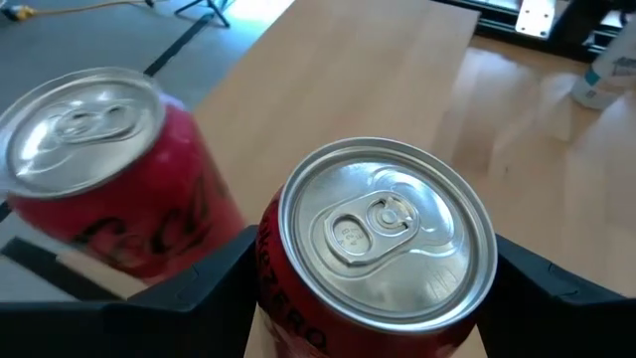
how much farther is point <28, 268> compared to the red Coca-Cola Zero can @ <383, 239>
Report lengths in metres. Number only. 1.022
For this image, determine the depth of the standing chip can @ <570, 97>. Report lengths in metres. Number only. Not in the image.
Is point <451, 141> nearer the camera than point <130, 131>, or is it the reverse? point <130, 131>
